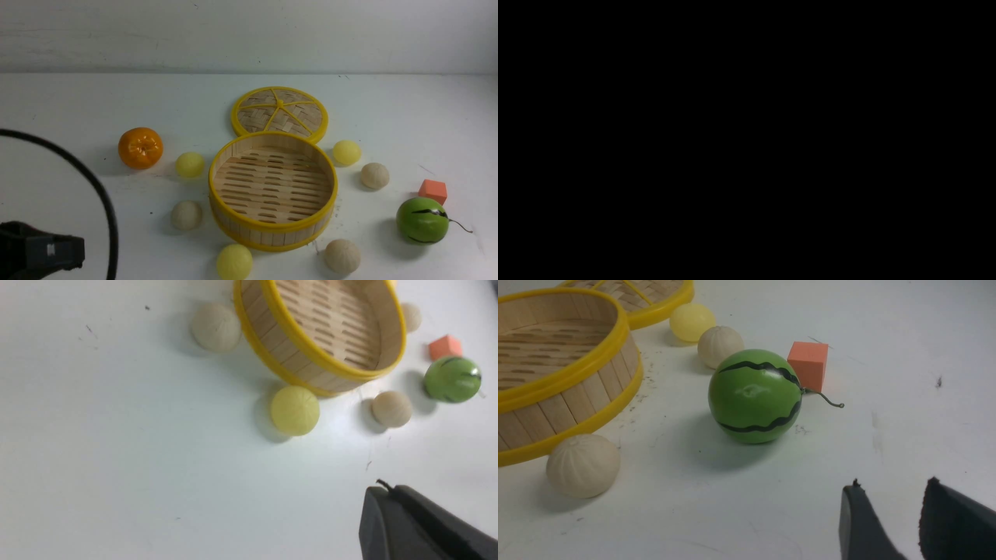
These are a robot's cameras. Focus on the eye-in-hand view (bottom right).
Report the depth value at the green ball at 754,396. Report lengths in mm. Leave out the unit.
248
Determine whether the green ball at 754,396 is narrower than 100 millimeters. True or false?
True
